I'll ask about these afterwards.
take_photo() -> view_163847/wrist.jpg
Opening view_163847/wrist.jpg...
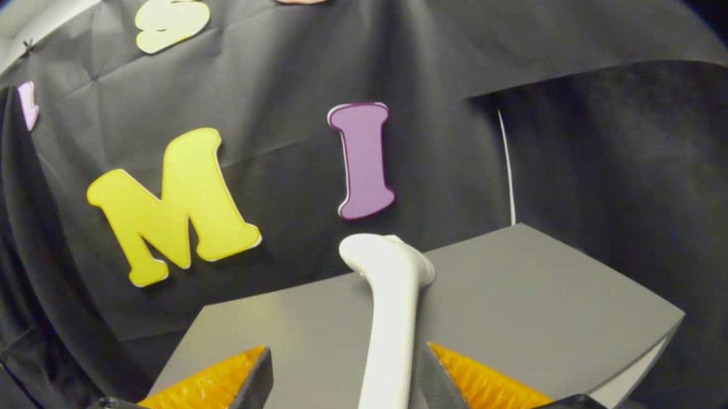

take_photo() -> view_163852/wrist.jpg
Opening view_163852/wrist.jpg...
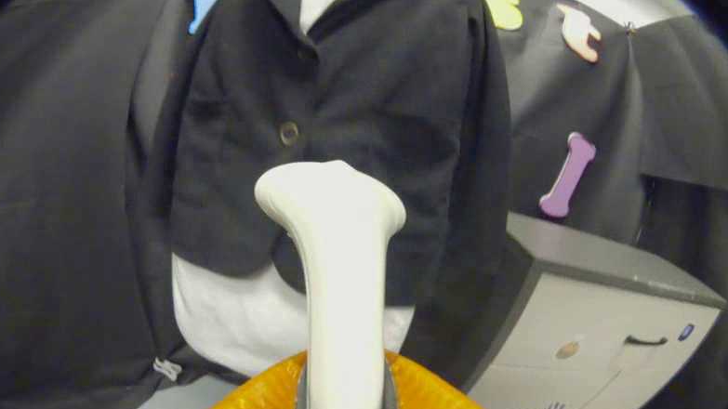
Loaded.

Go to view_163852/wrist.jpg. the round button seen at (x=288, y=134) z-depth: 0.317 meters
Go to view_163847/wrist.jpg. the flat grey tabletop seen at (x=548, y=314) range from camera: 0.209 meters
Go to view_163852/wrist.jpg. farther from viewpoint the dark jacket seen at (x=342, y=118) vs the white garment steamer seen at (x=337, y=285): the dark jacket
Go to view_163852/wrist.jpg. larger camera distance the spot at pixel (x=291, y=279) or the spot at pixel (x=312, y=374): the spot at pixel (x=291, y=279)
